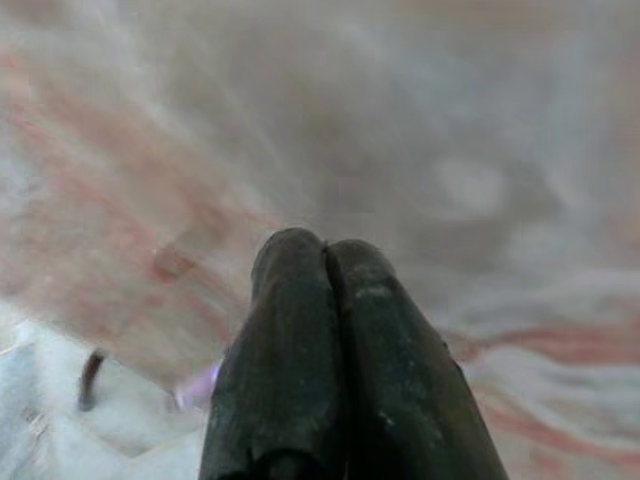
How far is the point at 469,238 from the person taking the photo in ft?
0.501

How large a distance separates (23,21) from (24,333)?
78.4cm

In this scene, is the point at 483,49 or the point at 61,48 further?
the point at 61,48

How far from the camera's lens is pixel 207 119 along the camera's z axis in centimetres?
16.2

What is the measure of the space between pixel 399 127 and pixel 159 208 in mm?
147

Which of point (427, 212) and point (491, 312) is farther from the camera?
point (491, 312)

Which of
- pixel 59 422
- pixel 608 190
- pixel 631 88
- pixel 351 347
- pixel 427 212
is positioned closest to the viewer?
pixel 351 347

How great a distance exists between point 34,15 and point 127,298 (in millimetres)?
258

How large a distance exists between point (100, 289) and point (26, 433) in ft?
1.681

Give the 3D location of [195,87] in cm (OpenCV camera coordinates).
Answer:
(-4.3, -5.2, 15.2)

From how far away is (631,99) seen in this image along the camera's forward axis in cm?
10.0

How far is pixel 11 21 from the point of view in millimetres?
166

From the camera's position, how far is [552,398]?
0.682ft

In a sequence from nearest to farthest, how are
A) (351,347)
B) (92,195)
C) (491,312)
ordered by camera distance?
(351,347)
(491,312)
(92,195)

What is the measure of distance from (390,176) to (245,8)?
6.5cm

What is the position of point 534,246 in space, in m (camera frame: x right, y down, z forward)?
(0.066, 0.002, 0.143)

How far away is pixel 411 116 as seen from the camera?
126 millimetres

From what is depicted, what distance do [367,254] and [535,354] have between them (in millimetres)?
136

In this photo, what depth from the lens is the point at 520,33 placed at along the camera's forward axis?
98 mm

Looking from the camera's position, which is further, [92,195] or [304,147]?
[92,195]

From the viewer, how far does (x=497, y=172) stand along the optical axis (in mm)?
128

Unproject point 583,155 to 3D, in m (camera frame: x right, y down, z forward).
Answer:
(0.065, -0.021, 0.114)

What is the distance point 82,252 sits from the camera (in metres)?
0.335
